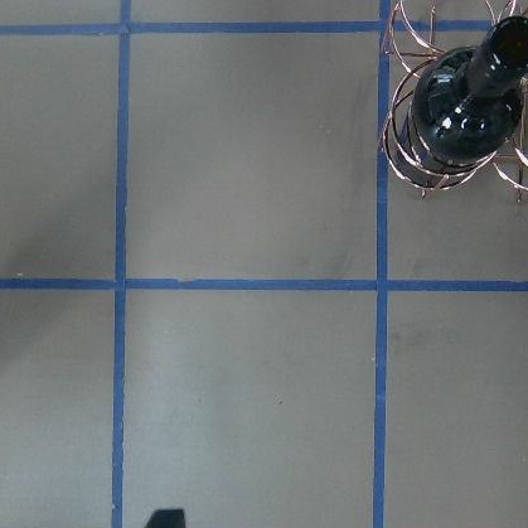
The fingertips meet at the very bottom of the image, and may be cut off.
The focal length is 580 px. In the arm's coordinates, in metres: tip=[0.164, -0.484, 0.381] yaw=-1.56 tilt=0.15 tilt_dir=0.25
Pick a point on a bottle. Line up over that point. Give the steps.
Bottle: at (463, 114)
Where the gripper would land: (346, 385)
Offset right in the picture ~ 0.072 m
Offset up in the picture ~ 0.181 m
Picture right, in the arm's axes = (cos(yaw), sin(yaw)) = (cos(-1.56), sin(-1.56)) = (0.011, -1.000)
Picture up, in the arm's axes = (-sin(yaw), cos(yaw)) = (1.000, 0.011)
Move = offset right * picture right + offset up * picture up = 0.072 * (0.011, -1.000) + 0.181 * (1.000, 0.011) = (0.182, -0.070) m
Target = tip + move = (0.164, -0.484) + (0.182, -0.070) = (0.346, -0.554) m
Distance to move = sqrt(0.182**2 + (-0.070)**2) = 0.195 m
Lined up already (within 0.02 m)? 0.195 >= 0.02, so no
